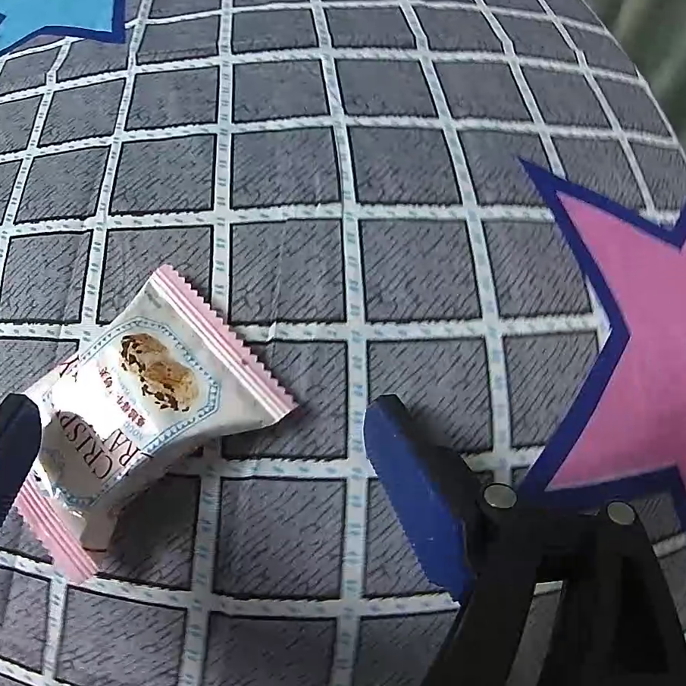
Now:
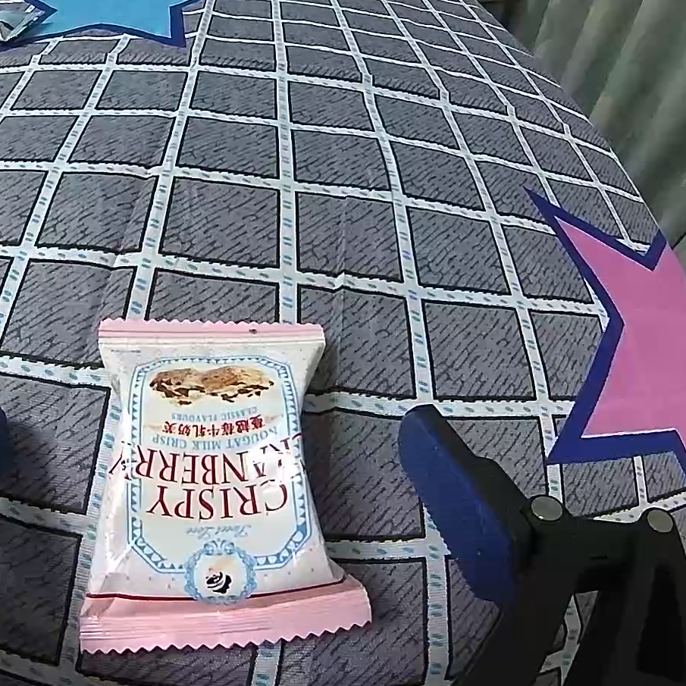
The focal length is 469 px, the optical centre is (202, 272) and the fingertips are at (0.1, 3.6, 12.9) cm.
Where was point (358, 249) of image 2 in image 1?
[295, 288]
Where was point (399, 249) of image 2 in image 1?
[345, 280]
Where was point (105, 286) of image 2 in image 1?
[54, 360]
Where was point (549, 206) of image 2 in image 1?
[550, 179]
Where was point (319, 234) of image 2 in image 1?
[254, 275]
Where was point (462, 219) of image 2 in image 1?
[430, 223]
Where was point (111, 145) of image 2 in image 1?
[49, 197]
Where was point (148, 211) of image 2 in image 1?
[84, 275]
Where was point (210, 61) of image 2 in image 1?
[147, 59]
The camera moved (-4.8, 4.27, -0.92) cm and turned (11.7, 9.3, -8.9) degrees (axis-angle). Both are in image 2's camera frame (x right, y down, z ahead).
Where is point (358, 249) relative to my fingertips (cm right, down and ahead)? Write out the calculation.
In image 1: (295, 288)
Lens distortion: small
Without the rotation = (295, 288) rotated by (-11.7, -9.3, 8.9) degrees = (208, 393)
Shift in x = 208 - 358 = -150 px
Pixels from centre = 208 - 202 = 6 px
Depth = (focal length * move right - pixels from centre * move ahead) / shift = (469 * (-4.8) - 6 * (-0.92)) / (-150) = (-2251.2 - (-5.52)) / (-150) = -2245.68 / (-150) = 15.0 cm
Right of the camera: about 5.2 cm
Down from the camera: about -0.8 cm
From the fingertips = (right, down, depth) - fingertips = (5.2, -0.8, 15.0) - (0.1, 3.6, 12.9) = (5.1, -4.4, 2.1) cm
Between the fingers? no
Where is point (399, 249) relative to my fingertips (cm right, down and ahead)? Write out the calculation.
In image 1: (345, 280)
Lens distortion: small
Without the rotation = (345, 280) rotated by (-11.7, -9.3, 8.9) degrees = (258, 392)
Shift in y = 392 - 249 = 143 px
Pixels from centre = 392 - 272 = 120 px
Depth = (focal length * move down - pixels from centre * move ahead) / shift = (469 * 4.27 - 120 * (-0.92)) / 143 = (2002.63 - (-110.4)) / 143 = 2113.03 / 143 = 14.8 cm
Right of the camera: about 6.7 cm
Down from the camera: about -0.8 cm
From the fingertips = (right, down, depth) - fingertips = (6.7, -0.8, 14.8) - (0.1, 3.6, 12.9) = (6.6, -4.4, 1.9) cm
Between the fingers? no
